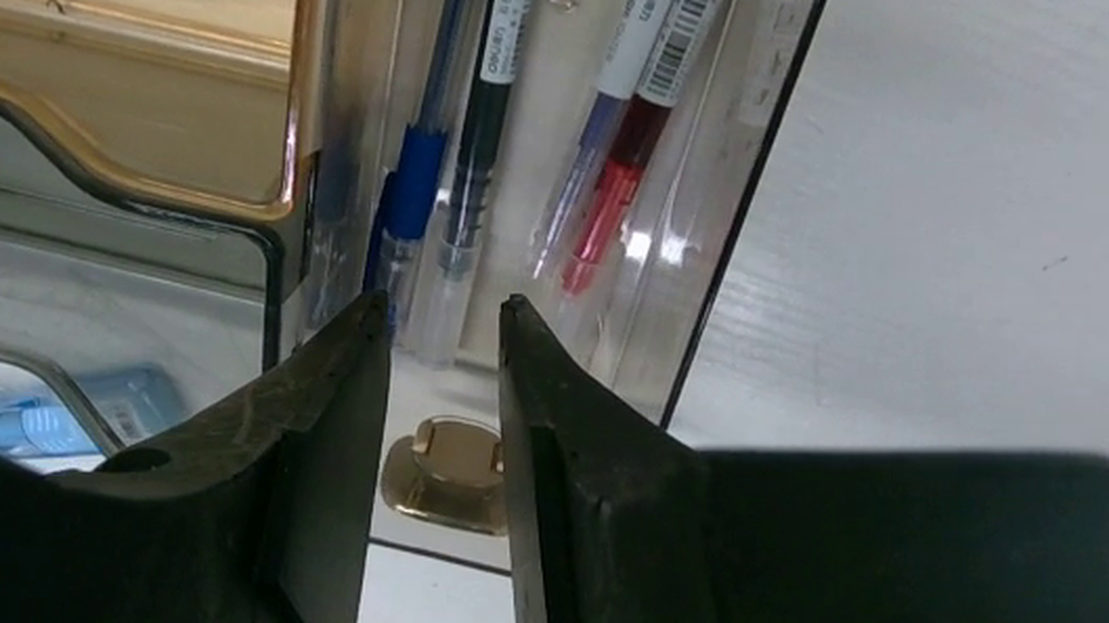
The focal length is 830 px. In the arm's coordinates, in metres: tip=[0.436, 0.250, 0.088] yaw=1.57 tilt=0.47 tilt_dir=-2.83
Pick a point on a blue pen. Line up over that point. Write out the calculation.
Blue pen: at (409, 189)
Going straight down, the gripper lands at: (489, 184)
Gap right in the picture: about -0.020 m
Gap up in the picture: about -0.001 m
Picture right, in the arm's axes = (cos(yaw), sin(yaw)) = (cos(1.57), sin(1.57)) = (0.001, 1.000)
Picture up, in the arm's axes = (-sin(yaw), cos(yaw)) = (-1.000, 0.001)
Move = gap right * picture right + gap up * picture up = -0.020 * (0.001, 1.000) + (-0.001) * (-1.000, 0.001) = (0.001, -0.020) m
Goal = tip + move = (0.436, 0.250) + (0.001, -0.020) = (0.437, 0.230) m
Length of the move = sqrt(0.001^2 + (-0.020)^2) = 0.02002 m
Already lined up (within 0.02 m)? 0.02002 >= 0.02, so no
